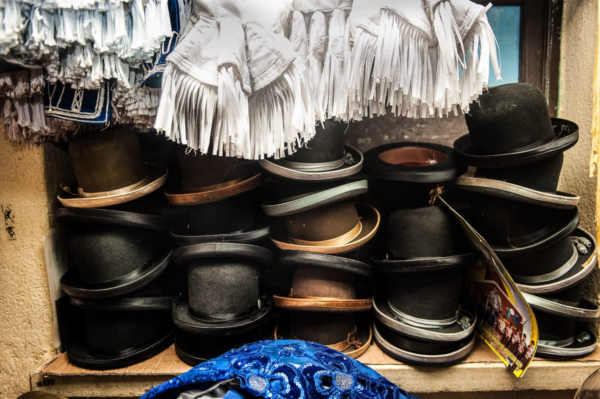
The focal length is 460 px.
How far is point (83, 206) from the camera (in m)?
1.03
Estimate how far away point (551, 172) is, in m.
1.06
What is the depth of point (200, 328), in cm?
101.6
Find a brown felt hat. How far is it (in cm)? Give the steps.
Pixel: (110, 169)
Edges: (60, 185), (165, 167)
Apparent size = sqrt((165 - 60)^2 + (185 - 167)^2) = 107 px
Real size: about 23.8 cm
Depth = focal length * real size / apparent size = 460 * 23.8 / 107 = 102.3 cm
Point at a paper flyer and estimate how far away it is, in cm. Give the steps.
Pixel: (498, 305)
Edges: (439, 195), (525, 369)
Apparent size = sqrt((525 - 439)^2 + (369 - 195)^2) = 194 px
Real size: about 44.8 cm
Depth = focal length * real size / apparent size = 460 * 44.8 / 194 = 106.2 cm
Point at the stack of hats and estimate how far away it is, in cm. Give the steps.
Pixel: (115, 254)
Edges: (111, 128), (120, 365)
Apparent size = sqrt((120 - 111)^2 + (365 - 128)^2) = 237 px
Real size: about 54.4 cm
Depth = focal length * real size / apparent size = 460 * 54.4 / 237 = 105.6 cm
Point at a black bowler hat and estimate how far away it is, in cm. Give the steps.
Pixel: (523, 183)
Edges: (452, 182), (578, 195)
Apparent size = sqrt((578 - 452)^2 + (195 - 182)^2) = 127 px
Real size: about 28.8 cm
Depth = focal length * real size / apparent size = 460 * 28.8 / 127 = 104.3 cm
